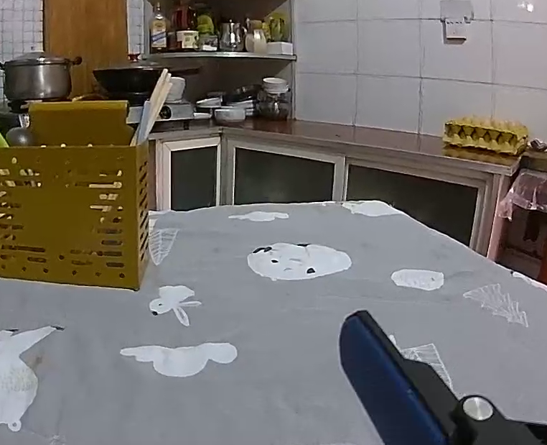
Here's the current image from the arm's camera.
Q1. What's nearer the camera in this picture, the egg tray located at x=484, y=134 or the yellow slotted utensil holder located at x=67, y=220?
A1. the yellow slotted utensil holder

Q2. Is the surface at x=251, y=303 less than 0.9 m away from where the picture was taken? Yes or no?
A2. yes

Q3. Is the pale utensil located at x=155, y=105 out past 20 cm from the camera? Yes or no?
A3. yes

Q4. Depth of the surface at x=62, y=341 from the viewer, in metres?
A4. 0.286 m

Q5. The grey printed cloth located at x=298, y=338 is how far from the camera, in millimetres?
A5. 330 mm

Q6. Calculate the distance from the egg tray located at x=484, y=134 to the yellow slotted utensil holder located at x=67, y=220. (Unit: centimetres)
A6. 141.9 cm

